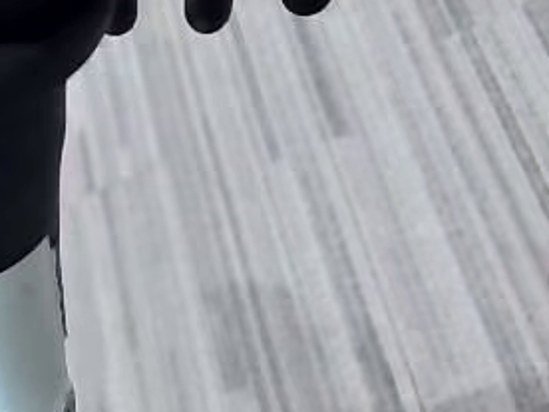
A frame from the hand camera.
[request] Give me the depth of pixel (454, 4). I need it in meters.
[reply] 0.679 meters
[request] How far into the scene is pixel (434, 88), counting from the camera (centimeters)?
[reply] 66.6 centimeters
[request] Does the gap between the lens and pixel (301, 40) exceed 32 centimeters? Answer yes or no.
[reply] yes
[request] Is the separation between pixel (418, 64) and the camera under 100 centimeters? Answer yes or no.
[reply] yes
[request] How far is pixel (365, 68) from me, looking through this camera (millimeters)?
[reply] 693 millimeters
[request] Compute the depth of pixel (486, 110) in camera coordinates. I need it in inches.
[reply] 25.5 inches
